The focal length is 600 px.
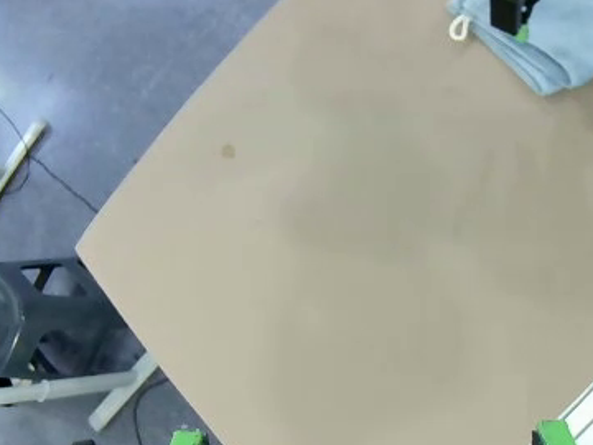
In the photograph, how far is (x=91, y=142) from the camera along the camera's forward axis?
6.589ft

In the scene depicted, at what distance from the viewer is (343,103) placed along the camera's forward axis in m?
0.703

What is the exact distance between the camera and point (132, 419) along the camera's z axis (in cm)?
177.5

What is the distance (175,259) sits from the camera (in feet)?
2.489

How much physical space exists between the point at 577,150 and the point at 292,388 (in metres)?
0.417

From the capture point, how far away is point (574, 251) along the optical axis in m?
0.577

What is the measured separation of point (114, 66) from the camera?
2.028m

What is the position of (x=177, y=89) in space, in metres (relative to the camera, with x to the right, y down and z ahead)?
(-0.392, -0.432, 1.896)

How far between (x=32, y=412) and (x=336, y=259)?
174.1 centimetres

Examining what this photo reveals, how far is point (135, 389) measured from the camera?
1.740 metres

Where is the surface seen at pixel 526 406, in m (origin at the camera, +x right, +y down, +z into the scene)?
(0.237, 0.190, 0.569)

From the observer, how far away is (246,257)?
720mm

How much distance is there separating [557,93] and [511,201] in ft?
0.448

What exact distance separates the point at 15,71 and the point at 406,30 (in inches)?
81.78

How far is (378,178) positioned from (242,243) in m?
0.181

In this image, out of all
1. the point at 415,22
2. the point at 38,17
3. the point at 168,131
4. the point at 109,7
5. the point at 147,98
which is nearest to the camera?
the point at 415,22

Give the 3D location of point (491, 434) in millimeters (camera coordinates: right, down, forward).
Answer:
(203, 222, 577)

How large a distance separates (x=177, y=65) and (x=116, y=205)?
3.997 ft

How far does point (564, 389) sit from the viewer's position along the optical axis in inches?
21.92

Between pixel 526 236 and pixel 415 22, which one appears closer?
pixel 526 236

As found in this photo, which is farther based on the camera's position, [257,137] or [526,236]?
[257,137]

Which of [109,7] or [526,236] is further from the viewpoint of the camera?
[109,7]

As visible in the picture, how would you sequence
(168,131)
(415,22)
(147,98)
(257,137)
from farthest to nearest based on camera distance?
(147,98)
(168,131)
(257,137)
(415,22)
